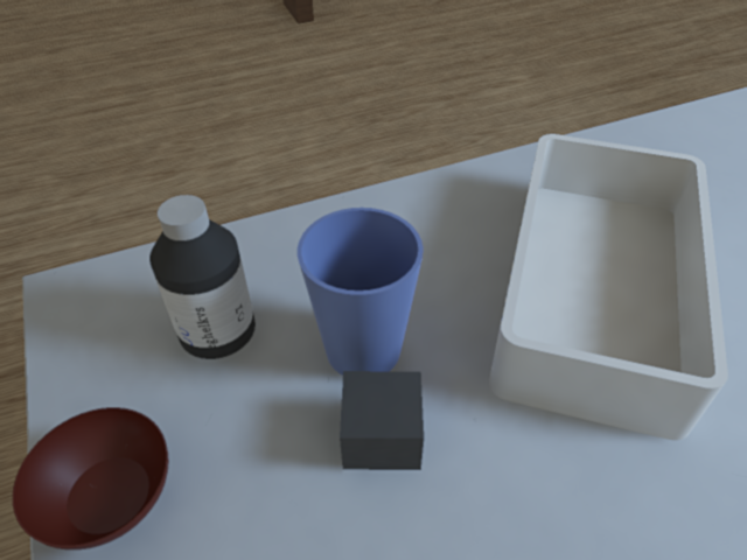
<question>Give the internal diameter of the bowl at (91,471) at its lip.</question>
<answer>86 mm</answer>
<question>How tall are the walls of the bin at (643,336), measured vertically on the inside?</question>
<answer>56 mm</answer>
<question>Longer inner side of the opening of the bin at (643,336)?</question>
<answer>233 mm</answer>
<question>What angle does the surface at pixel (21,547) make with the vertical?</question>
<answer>90 degrees</answer>
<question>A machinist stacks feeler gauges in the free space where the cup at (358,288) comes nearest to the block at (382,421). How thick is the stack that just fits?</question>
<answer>16 mm</answer>
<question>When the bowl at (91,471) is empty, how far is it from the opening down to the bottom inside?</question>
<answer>30 mm</answer>
